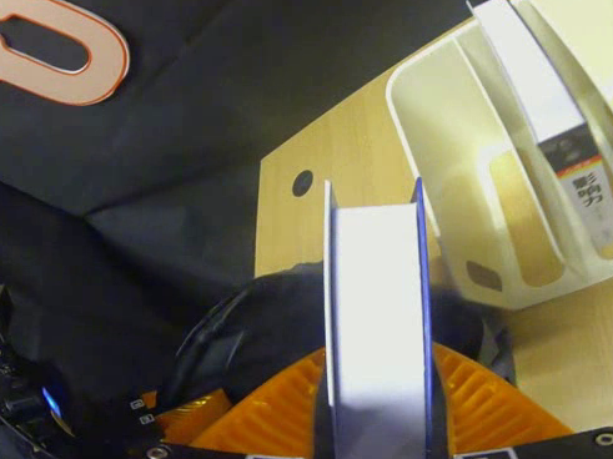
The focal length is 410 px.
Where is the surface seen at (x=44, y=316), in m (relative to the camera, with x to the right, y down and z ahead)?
(-0.607, 0.241, 0.751)

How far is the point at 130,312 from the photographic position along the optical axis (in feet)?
2.938

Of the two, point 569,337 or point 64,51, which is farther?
point 64,51

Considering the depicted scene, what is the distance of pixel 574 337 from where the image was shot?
303 mm

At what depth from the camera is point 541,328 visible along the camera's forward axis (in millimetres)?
333

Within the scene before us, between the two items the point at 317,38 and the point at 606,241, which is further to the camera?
the point at 317,38

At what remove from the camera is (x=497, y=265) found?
0.372 metres

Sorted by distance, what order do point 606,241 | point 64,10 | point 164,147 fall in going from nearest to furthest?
1. point 606,241
2. point 64,10
3. point 164,147

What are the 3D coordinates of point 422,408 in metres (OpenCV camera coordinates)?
(0.032, 0.063, 0.106)

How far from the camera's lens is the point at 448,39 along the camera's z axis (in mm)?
292

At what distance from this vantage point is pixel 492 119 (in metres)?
0.390

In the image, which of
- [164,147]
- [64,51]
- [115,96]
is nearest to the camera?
[64,51]

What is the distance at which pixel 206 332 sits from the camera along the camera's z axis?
1.081 feet

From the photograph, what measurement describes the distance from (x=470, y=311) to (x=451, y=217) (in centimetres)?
10.5

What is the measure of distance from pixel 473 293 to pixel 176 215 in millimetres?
841

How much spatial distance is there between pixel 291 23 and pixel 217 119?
271mm

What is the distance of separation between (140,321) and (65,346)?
223mm

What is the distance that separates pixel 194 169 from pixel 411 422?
85.3 centimetres

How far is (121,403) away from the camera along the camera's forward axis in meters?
0.293

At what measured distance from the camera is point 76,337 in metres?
0.818

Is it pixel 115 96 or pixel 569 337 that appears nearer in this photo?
pixel 569 337

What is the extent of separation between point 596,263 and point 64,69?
0.800 m

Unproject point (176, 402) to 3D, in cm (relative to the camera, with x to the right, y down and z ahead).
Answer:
(-11.7, 17.2, 30.6)
